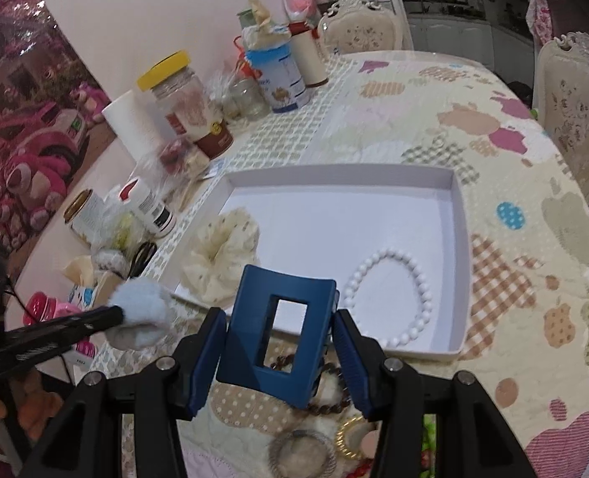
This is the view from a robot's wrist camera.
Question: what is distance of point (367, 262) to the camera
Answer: 243 mm

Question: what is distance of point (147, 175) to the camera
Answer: 424 mm

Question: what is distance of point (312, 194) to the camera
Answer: 339 mm

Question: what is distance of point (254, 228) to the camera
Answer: 318 mm

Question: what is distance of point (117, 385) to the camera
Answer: 57 mm

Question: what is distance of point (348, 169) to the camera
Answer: 311 mm

